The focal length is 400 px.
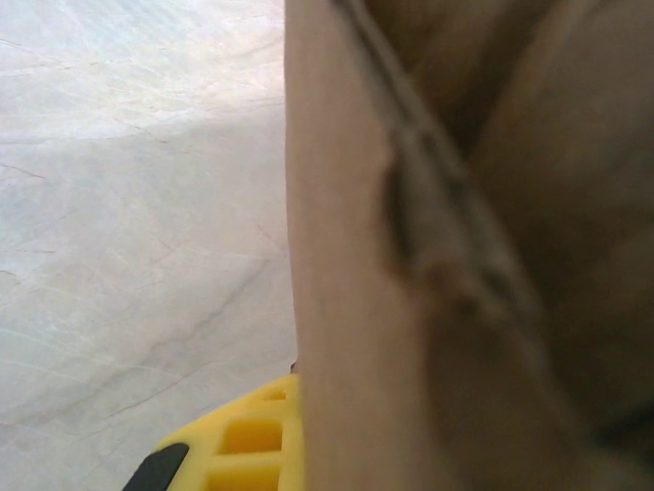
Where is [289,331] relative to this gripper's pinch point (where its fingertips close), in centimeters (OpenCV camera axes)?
(-1.5, 0.2, 8.3)

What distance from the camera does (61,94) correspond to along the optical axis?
232 millimetres

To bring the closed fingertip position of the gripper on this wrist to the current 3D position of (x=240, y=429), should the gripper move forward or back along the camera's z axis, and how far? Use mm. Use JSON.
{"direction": "back", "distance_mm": 24}

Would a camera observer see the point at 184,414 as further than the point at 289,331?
No

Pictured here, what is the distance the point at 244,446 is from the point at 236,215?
0.15m

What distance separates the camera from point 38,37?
0.838ft

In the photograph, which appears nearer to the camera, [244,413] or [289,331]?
[244,413]

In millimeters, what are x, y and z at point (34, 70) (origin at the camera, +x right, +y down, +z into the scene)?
(-173, -106, 239)

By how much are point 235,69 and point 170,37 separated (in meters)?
0.06

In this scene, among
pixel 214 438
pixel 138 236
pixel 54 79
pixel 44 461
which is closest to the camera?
pixel 214 438

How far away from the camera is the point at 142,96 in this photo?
0.785ft

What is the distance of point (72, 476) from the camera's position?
138 millimetres

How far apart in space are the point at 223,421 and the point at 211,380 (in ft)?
0.32

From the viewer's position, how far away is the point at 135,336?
16.5 cm

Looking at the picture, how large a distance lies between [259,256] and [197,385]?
6.4 cm

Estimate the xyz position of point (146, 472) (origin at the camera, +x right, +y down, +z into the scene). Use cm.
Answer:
(-2.4, 3.1, 5.5)

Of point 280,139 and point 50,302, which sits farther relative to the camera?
point 280,139

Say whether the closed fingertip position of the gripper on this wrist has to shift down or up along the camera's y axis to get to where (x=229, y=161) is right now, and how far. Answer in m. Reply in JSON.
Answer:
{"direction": "up", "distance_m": 0.082}

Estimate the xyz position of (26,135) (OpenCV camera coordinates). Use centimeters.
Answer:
(-15.8, -6.0, 21.3)

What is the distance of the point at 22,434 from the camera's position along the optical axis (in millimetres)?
142

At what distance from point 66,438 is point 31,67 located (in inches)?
8.64

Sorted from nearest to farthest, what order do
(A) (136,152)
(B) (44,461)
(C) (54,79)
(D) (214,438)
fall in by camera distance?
(D) (214,438) < (B) (44,461) < (A) (136,152) < (C) (54,79)

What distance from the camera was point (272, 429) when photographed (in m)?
0.07

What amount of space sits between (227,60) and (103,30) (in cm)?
8.7

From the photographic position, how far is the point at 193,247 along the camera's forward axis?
0.625 feet

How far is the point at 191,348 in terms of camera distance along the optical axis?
166mm

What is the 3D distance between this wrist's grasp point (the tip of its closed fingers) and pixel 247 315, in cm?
9.0
